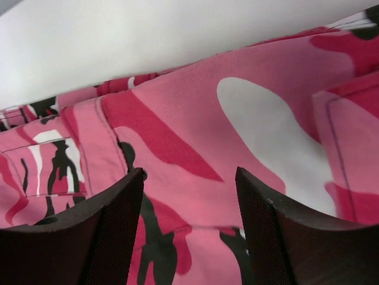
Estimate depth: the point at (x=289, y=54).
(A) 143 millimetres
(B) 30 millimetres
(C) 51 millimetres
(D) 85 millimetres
(A) 143 millimetres
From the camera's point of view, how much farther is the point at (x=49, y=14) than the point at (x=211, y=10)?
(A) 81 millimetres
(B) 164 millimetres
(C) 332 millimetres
(A) 81 millimetres
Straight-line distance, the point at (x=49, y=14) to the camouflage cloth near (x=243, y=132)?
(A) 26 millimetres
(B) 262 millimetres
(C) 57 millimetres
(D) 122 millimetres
(B) 262 millimetres
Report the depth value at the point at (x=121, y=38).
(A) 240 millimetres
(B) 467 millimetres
(A) 240 millimetres
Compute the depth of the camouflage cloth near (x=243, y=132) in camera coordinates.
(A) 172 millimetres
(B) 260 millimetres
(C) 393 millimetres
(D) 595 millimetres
(A) 172 millimetres
